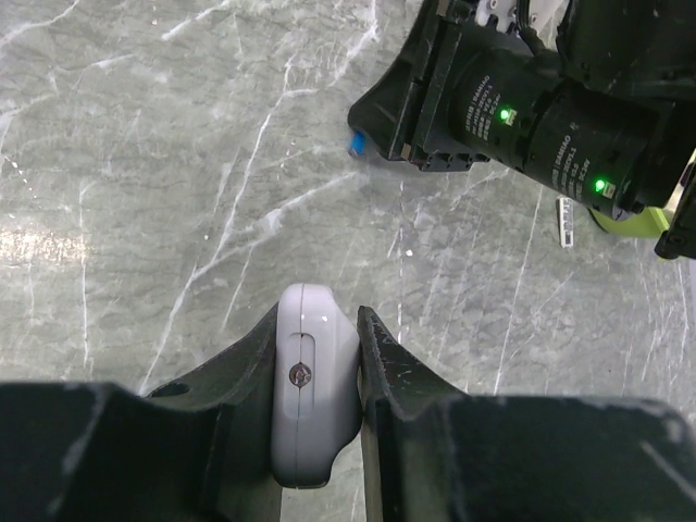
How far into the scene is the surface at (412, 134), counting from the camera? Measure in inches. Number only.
10.5
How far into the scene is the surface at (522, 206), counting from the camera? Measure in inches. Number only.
17.5
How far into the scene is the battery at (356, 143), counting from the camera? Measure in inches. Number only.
12.9
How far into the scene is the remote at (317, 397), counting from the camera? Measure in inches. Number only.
3.9
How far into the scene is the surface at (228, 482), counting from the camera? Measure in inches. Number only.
2.6
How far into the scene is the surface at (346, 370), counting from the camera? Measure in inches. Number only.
4.1
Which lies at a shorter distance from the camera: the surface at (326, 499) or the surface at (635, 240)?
surface at (326, 499)
